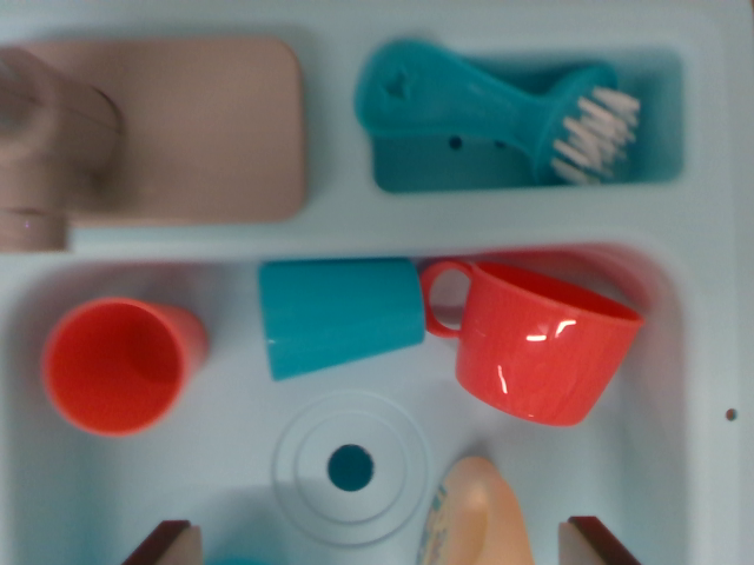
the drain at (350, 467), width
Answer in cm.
1.7 centimetres
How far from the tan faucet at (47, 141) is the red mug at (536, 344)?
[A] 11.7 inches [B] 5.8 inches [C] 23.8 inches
B
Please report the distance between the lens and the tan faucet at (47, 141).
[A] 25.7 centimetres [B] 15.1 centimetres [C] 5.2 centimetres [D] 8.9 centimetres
B
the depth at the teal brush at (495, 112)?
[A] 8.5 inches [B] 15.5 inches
A
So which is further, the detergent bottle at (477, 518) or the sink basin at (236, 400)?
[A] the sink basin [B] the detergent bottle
A
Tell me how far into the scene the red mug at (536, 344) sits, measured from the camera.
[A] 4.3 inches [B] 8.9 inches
B
